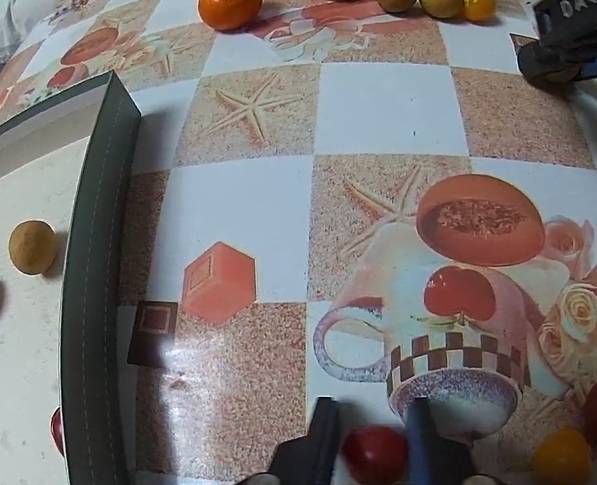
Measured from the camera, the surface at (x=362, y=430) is 106 mm away.
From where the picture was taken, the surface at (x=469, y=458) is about 79 mm away.
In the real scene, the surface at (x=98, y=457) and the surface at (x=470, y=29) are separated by 276 mm, point to point.
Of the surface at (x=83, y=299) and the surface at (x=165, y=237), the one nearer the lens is the surface at (x=83, y=299).
